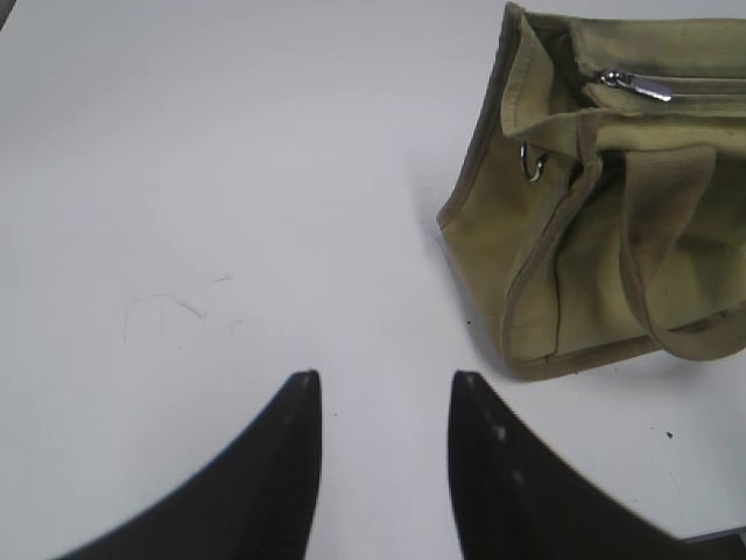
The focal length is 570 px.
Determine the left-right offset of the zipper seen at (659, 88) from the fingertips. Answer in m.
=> Roughly 0.15 meters right.
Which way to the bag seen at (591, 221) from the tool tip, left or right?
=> Going by the photo, right.
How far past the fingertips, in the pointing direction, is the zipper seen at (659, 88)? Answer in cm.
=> Still 22 centimeters.
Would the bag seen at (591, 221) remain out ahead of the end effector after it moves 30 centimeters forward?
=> nope
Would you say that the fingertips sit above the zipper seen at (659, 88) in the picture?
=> Nope.
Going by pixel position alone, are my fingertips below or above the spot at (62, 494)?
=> In the image, the fingertips are above the spot at (62, 494).
